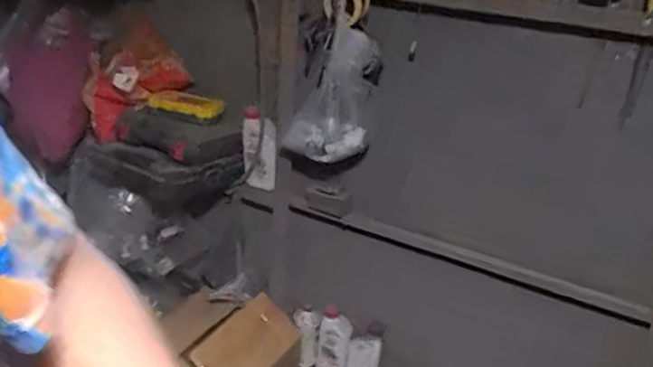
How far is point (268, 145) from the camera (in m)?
1.526
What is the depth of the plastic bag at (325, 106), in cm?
138.2
